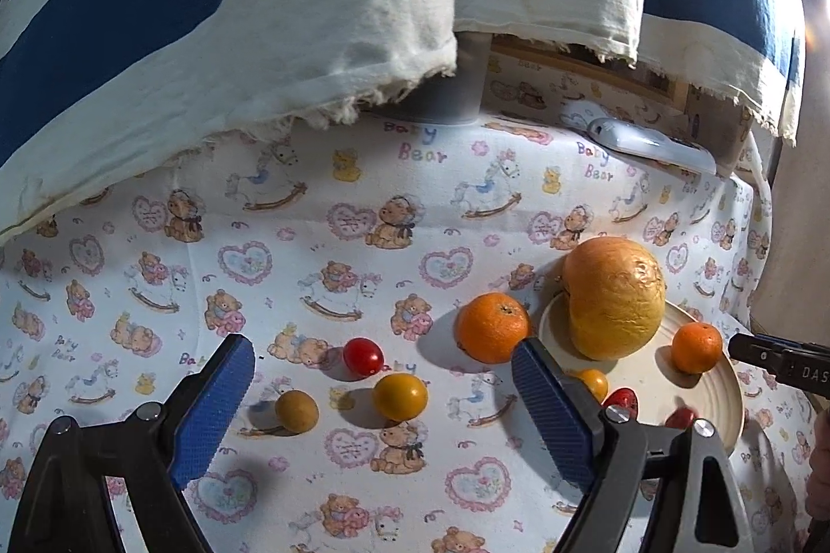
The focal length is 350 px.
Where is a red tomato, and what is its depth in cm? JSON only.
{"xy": [364, 355], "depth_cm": 20.6}
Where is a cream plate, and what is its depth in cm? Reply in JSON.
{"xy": [661, 380], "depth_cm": 18.9}
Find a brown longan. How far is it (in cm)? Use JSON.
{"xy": [297, 411], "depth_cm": 16.6}
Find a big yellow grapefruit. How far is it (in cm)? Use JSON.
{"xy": [615, 297], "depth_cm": 17.6}
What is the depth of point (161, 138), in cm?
11.2
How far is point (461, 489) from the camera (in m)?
0.144
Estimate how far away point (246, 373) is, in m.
0.102
